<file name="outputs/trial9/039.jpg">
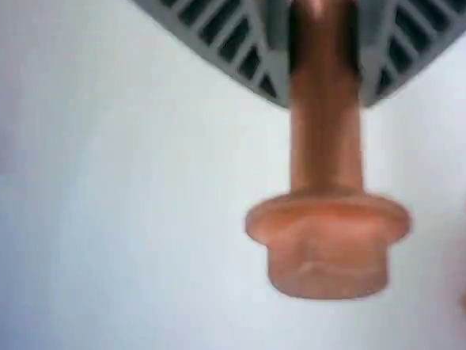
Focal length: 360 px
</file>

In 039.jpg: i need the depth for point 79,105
By my estimate, point 79,105 is 5.3 inches from the camera.
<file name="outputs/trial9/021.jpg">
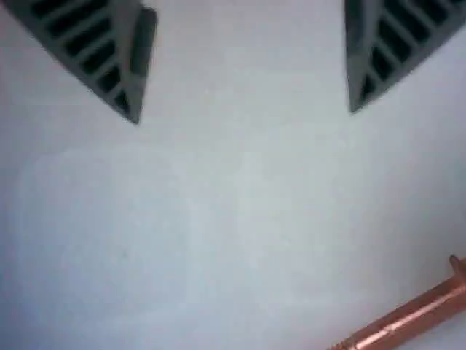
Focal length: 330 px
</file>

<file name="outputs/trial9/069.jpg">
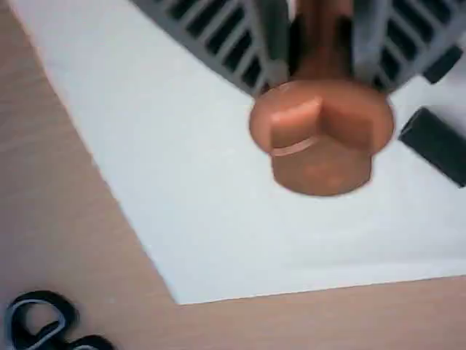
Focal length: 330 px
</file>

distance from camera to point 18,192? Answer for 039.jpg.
The z-distance from the camera to point 18,192 is 5.8 inches.
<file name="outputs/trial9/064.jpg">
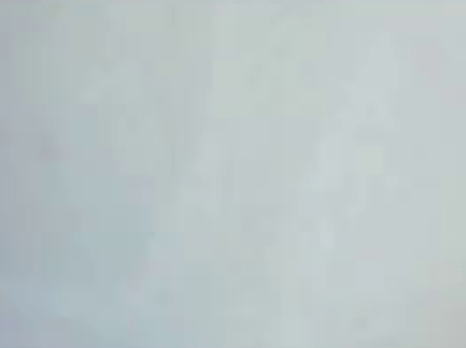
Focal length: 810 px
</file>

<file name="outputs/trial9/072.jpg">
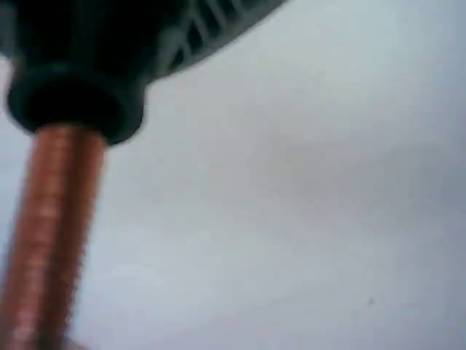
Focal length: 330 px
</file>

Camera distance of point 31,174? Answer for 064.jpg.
The distance from the camera to point 31,174 is 8.5 inches.
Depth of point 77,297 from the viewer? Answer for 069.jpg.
The estimated depth of point 77,297 from the camera is 8.8 inches.
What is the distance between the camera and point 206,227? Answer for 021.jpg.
Point 206,227 sits 8.9 inches from the camera.
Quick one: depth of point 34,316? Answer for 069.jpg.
The camera is separated from point 34,316 by 8.4 inches.
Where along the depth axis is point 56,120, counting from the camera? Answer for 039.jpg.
The depth of point 56,120 is 5.4 inches.
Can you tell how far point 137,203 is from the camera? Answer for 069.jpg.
The picture puts point 137,203 at a depth of 9.7 inches.
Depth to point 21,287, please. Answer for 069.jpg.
The scene depth at point 21,287 is 8.5 inches.
